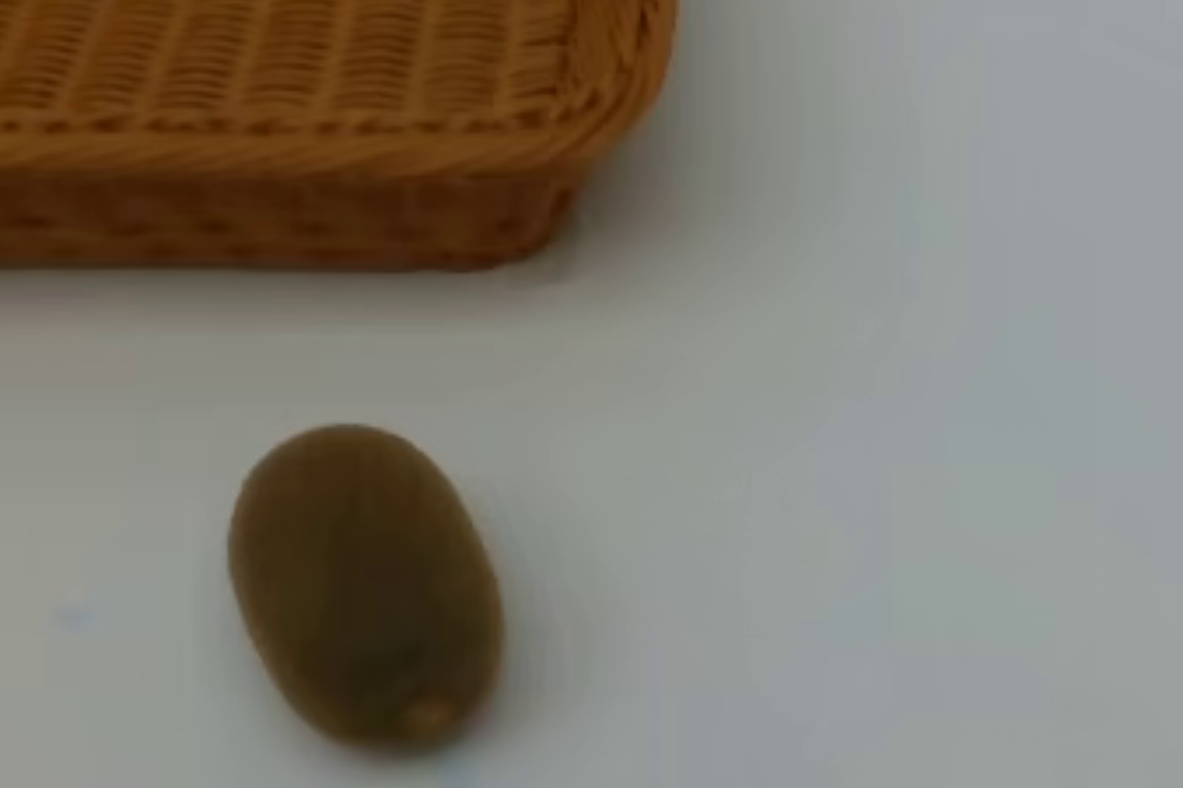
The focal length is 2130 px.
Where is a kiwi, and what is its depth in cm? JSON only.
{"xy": [365, 586], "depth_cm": 42.1}
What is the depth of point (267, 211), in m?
0.518
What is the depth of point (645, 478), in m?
0.497
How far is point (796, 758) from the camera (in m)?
0.443
